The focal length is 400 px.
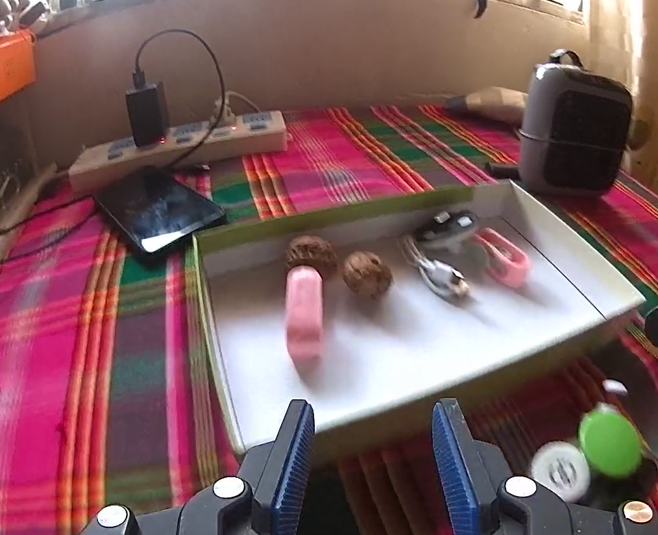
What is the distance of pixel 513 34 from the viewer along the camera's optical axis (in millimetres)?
552

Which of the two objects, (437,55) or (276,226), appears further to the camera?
(437,55)

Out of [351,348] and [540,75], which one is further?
[540,75]

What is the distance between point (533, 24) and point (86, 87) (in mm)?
715

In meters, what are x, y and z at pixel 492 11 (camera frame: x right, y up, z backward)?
(0.251, 0.433, -0.523)

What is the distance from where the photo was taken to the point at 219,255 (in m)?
0.248

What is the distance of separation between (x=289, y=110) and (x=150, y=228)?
1.093ft

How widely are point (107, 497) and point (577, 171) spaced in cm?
43.5

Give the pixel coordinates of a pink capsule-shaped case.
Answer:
[304, 317]

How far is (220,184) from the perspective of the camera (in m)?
0.365

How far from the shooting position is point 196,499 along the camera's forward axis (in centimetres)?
7.0

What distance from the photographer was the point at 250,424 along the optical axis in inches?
6.88

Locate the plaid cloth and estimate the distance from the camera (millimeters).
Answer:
[67, 389], 190 millimeters

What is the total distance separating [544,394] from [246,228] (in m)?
0.198

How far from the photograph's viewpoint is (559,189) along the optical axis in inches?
13.26

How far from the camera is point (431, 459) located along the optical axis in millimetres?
159

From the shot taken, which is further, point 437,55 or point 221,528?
point 437,55

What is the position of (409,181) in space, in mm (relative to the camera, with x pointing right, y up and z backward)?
(74, 82, -366)

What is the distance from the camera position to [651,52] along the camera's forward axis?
35.5 cm
